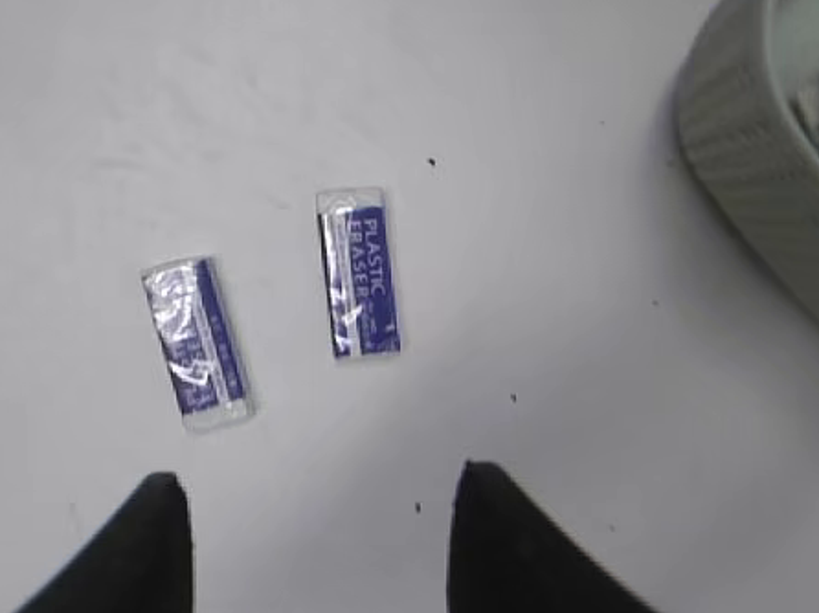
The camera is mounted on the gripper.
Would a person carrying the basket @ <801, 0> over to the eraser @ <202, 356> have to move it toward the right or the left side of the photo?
left

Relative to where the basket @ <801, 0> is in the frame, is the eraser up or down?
down

